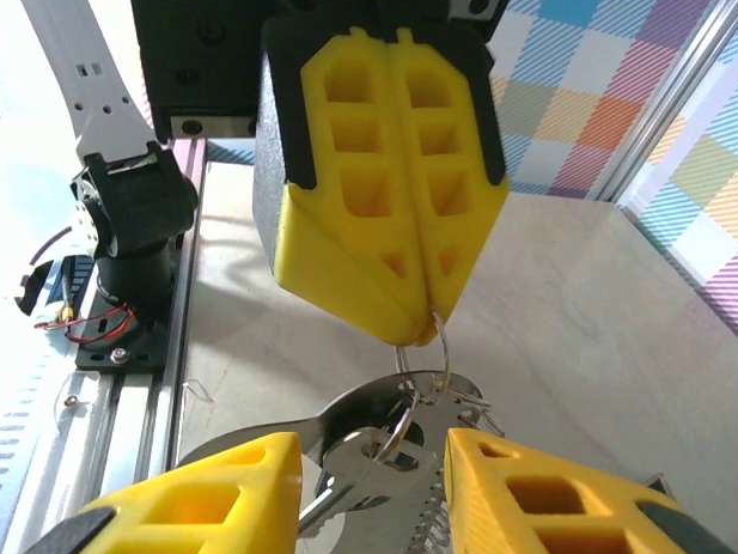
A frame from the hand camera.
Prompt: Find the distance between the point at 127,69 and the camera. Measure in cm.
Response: Approximately 60.5 centimetres.

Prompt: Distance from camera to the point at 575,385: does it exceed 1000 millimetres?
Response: No

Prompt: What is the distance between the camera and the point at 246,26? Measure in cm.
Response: 11.0 centimetres.

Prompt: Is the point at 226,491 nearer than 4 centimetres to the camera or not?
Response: No

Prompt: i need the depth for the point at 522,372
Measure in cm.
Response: It's 50.2 centimetres away.

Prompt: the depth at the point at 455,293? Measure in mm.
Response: Its depth is about 96 millimetres.

